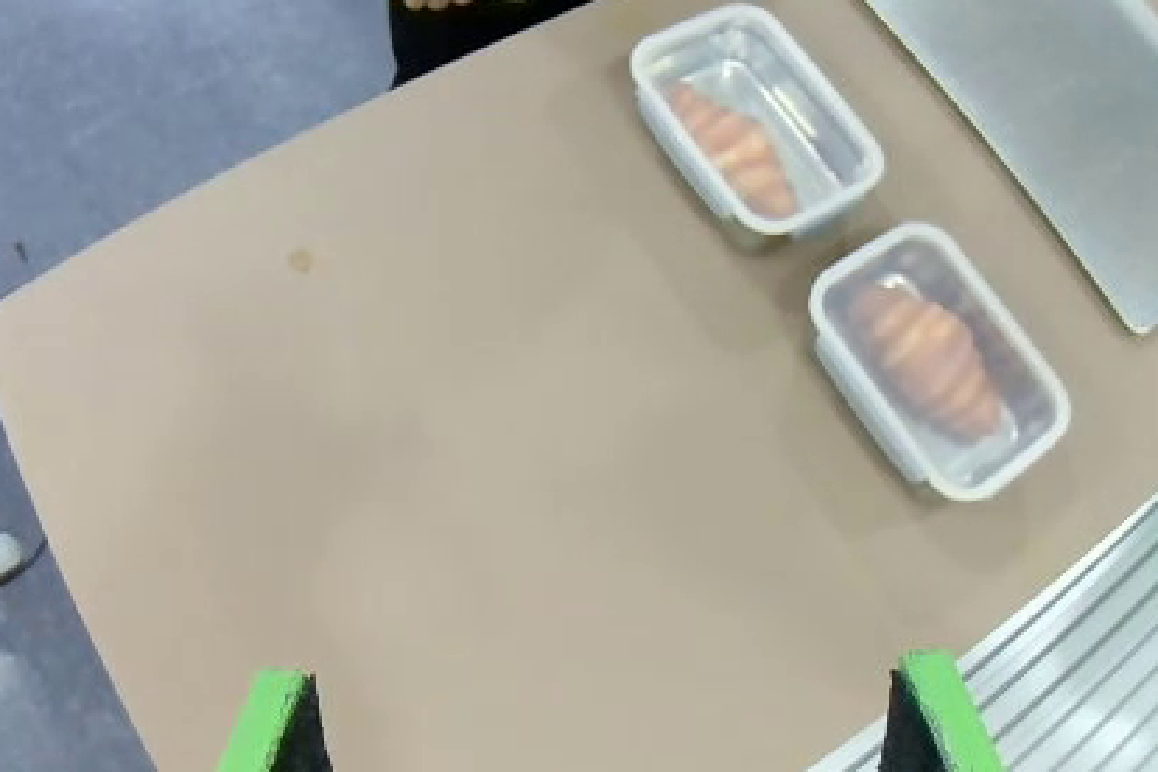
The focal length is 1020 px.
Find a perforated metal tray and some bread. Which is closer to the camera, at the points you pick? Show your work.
Perforated metal tray: pixel (1100, 113), depth ≈ 84.3 cm
Bread: pixel (927, 356), depth ≈ 69.8 cm
Compare the depths: 69.8 < 84.3
Closer to the camera: bread
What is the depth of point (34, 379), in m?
0.673
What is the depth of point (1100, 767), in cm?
79.2
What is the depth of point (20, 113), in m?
1.692
